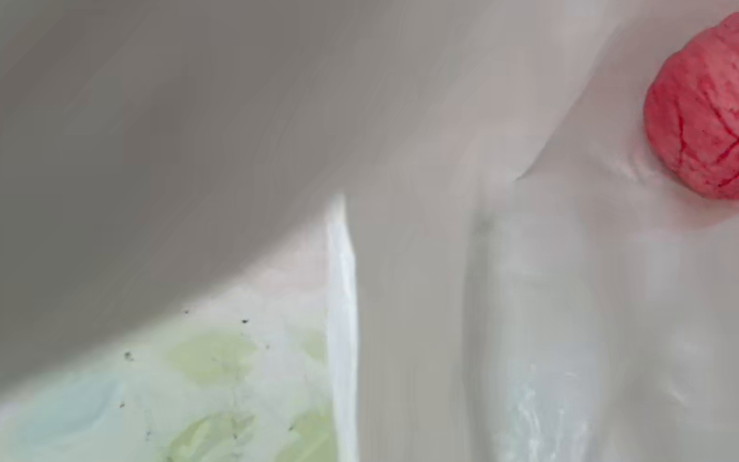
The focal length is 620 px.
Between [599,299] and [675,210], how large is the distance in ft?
0.192

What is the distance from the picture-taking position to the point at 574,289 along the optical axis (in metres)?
0.233

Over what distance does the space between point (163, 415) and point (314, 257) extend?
0.071m

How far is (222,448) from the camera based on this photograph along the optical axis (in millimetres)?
208

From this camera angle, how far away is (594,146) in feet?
0.883

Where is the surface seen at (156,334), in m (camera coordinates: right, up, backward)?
(-0.071, -0.033, -0.228)

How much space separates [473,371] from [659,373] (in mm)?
69

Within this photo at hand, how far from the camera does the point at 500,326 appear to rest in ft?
0.741

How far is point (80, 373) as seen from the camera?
0.222 m

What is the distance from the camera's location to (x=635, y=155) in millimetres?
266

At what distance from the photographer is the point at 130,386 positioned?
219mm

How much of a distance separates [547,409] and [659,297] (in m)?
0.065

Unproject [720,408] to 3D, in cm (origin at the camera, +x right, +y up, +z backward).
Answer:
(12.7, -6.0, -20.8)

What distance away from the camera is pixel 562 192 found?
10.12 inches

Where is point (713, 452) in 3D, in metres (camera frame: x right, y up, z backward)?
(0.120, -0.072, -0.200)

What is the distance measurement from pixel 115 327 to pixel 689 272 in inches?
8.71

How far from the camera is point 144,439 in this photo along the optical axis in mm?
210
